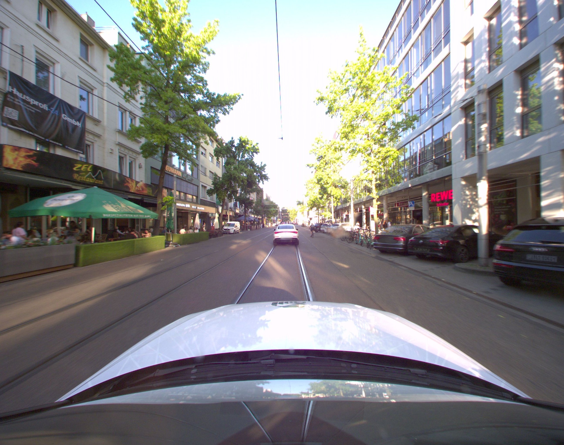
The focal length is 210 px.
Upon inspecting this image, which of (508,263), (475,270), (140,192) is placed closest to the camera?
(508,263)

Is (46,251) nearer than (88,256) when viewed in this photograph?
Yes

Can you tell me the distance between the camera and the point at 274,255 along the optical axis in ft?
33.0

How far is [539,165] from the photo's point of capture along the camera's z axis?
7583 millimetres

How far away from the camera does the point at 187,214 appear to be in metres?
27.9

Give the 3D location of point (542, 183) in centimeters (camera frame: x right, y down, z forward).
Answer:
(919, -133, 756)

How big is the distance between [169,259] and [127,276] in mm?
2977

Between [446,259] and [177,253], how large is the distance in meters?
12.7

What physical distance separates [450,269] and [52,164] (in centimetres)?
1736

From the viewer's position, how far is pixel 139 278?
20.0 ft

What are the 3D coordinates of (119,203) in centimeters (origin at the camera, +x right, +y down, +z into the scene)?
(-842, -89, 1069)

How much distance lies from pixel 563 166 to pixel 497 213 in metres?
7.02

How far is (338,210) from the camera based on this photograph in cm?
4446

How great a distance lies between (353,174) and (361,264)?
29.8ft

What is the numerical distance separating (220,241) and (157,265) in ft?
32.6

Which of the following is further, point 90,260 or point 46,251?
point 90,260

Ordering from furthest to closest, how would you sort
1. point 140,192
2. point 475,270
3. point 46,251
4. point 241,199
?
point 241,199
point 140,192
point 46,251
point 475,270

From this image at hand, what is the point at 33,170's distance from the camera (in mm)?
9258

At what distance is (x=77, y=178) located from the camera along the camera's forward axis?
11.2 m

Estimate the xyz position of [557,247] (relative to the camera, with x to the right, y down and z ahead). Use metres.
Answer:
(5.40, 0.52, 4.20)

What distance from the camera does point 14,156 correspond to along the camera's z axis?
8600mm

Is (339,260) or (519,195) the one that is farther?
(519,195)

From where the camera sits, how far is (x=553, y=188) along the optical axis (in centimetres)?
723
